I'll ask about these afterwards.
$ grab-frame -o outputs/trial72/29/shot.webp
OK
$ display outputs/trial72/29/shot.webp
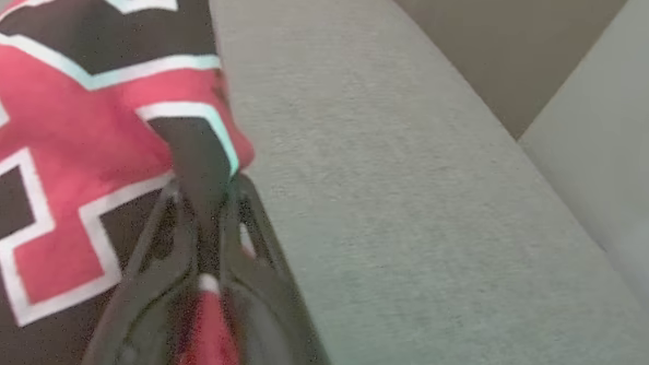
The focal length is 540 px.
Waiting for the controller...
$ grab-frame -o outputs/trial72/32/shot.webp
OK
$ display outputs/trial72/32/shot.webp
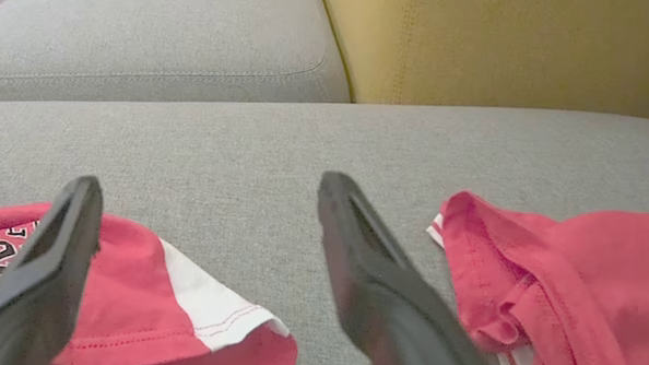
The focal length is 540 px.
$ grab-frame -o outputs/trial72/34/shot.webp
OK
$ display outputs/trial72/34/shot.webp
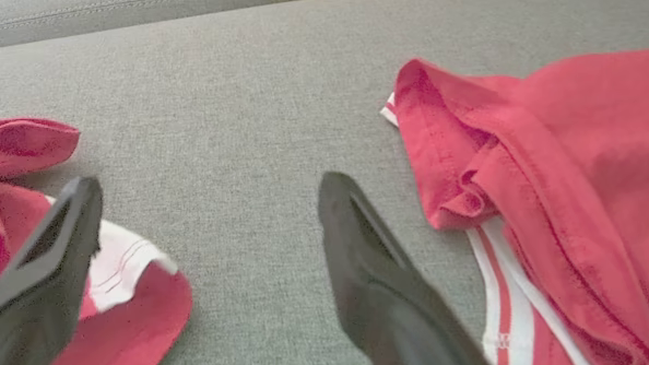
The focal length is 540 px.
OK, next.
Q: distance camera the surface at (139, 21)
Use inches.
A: 22.4 in.
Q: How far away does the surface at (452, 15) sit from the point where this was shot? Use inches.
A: 15.6 in.
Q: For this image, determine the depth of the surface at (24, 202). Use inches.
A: 8.4 in.
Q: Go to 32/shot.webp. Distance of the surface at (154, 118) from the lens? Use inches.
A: 17.6 in.
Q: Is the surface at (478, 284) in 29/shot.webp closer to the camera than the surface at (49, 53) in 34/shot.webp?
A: Yes.
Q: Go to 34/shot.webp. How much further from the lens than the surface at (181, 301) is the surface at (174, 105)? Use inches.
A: 4.2 in.
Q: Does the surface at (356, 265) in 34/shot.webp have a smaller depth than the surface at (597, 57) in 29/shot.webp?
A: Yes.
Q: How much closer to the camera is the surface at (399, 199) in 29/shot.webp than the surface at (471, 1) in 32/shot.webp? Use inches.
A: 12.7 in.
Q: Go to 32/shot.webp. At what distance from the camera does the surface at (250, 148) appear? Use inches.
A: 16.1 in.
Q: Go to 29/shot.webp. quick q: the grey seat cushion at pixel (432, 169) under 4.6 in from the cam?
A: No.
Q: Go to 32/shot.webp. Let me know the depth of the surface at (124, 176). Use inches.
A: 14.0 in.
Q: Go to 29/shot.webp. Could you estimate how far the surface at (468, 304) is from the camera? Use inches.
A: 8.2 in.
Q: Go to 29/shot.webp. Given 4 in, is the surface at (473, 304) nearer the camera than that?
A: No.
